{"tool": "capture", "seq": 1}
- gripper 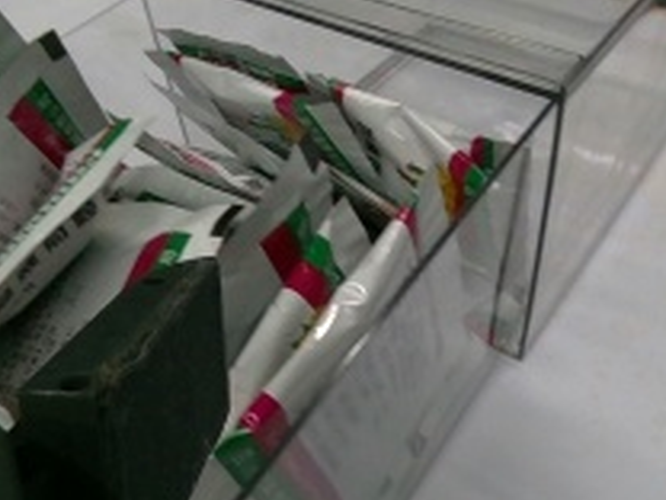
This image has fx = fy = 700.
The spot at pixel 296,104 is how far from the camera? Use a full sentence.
Measured from the camera, the spot at pixel 296,104 is 207 mm away.
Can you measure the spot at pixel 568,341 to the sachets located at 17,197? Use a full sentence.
Measured in 3D, the distance from the spot at pixel 568,341 to the sachets located at 17,197 is 183 mm.
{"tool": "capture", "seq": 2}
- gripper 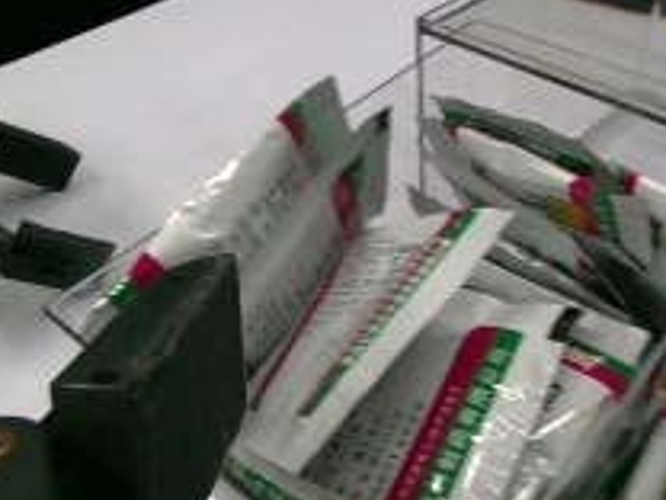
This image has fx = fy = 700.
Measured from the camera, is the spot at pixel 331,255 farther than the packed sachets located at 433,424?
Yes
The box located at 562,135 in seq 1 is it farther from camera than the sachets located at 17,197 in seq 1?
No
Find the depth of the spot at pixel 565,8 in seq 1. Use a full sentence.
The range from the camera to the spot at pixel 565,8 in seq 1 is 349 mm.
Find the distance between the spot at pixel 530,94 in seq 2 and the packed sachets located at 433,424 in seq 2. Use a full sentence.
From the spot at pixel 530,94 in seq 2 to the packed sachets located at 433,424 in seq 2 it is 108 mm.
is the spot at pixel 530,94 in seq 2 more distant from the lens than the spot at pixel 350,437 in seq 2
Yes
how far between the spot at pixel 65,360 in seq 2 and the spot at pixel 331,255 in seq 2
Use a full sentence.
The spot at pixel 65,360 in seq 2 and the spot at pixel 331,255 in seq 2 are 140 mm apart.
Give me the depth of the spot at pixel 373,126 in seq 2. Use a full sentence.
The picture puts the spot at pixel 373,126 in seq 2 at a depth of 171 mm.
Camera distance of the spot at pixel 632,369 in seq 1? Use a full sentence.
The depth of the spot at pixel 632,369 in seq 1 is 233 mm.
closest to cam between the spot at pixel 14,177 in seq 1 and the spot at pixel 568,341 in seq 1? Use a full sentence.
Comparing how far the spot at pixel 14,177 in seq 1 and the spot at pixel 568,341 in seq 1 are from the camera, the nearer is the spot at pixel 14,177 in seq 1.
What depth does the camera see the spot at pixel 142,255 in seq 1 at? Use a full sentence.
The range from the camera to the spot at pixel 142,255 in seq 1 is 172 mm.
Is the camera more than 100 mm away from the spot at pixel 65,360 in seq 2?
Yes
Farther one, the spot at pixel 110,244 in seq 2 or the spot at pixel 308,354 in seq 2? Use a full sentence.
Between the spot at pixel 308,354 in seq 2 and the spot at pixel 110,244 in seq 2, the one that lies farther from the camera is the spot at pixel 110,244 in seq 2.
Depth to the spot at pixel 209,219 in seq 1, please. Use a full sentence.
The spot at pixel 209,219 in seq 1 has a depth from the camera of 169 mm.
